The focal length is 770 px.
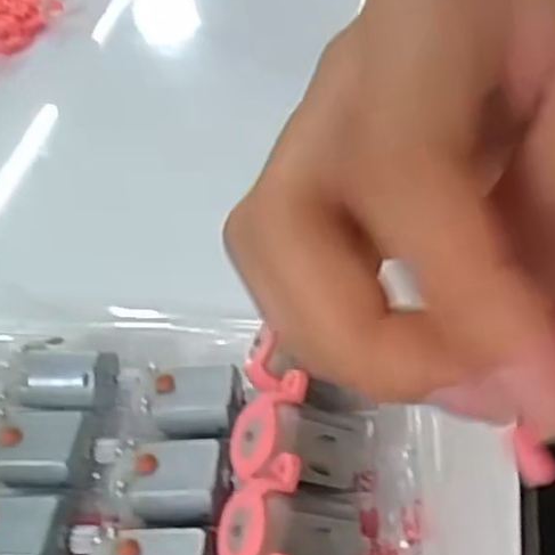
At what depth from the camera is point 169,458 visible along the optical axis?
0.191 m

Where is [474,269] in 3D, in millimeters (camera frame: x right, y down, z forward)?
(28, -1, 106)

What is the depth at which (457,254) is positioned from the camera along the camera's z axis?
10.7 cm

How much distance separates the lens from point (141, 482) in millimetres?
187

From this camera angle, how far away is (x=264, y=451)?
17.9 cm

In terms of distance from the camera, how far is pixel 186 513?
186 mm

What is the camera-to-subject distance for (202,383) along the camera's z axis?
20.6 cm

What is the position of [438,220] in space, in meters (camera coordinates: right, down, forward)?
(0.023, -0.008, 0.109)

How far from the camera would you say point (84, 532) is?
18.6 cm

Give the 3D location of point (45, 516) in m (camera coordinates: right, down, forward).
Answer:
(-0.052, 0.054, 0.184)

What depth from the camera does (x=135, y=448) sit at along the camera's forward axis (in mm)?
194

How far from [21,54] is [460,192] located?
30.1cm

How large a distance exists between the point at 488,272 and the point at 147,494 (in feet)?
0.369

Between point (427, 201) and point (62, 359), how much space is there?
0.134m

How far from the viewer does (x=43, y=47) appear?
1.195 feet
